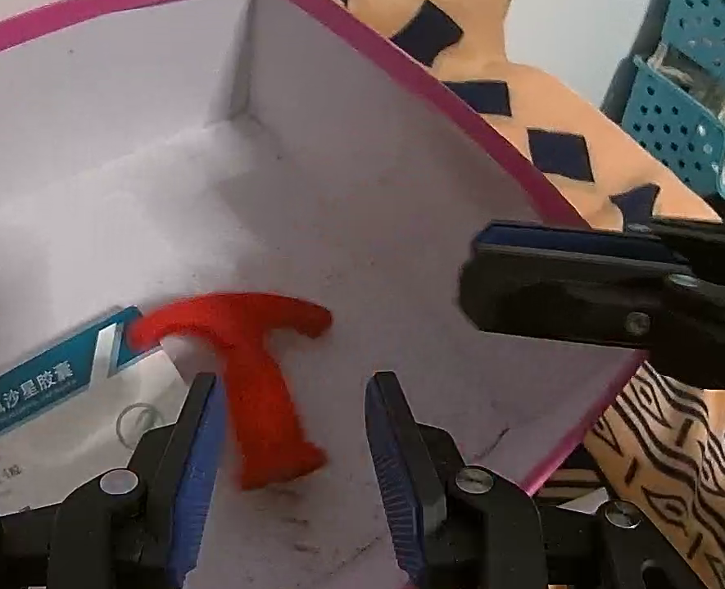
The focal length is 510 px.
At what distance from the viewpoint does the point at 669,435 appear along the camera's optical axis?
233 millimetres

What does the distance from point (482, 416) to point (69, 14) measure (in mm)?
254

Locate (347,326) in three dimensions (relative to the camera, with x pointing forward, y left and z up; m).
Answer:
(0.230, 0.007, -0.015)

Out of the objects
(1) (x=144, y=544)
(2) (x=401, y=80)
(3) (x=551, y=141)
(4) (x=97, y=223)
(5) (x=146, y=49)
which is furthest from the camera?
(3) (x=551, y=141)

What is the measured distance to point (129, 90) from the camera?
21.9 cm

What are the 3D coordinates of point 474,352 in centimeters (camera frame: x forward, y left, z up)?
(22.2, -5.0, -2.6)

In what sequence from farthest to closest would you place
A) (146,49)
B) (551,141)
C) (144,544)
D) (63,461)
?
(551,141)
(146,49)
(63,461)
(144,544)

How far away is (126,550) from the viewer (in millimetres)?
63

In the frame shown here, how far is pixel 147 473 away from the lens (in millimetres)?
80

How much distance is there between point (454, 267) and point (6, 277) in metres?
0.209

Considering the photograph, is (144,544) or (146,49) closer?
(144,544)

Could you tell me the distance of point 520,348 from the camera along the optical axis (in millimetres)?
196

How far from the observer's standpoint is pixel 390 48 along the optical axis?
17.7 cm

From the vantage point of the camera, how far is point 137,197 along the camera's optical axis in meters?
0.241

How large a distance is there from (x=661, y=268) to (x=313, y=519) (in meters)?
0.151

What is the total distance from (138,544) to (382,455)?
0.054 m

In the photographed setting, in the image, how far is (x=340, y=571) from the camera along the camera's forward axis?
16.7 centimetres

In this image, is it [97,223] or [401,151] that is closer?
[401,151]

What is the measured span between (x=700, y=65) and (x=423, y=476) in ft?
2.874

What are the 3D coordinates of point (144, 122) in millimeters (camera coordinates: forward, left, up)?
(242, 116, 92)

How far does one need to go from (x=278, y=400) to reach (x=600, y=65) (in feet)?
2.441

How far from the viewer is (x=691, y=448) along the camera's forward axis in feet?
0.721

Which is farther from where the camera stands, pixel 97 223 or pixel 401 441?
pixel 97 223
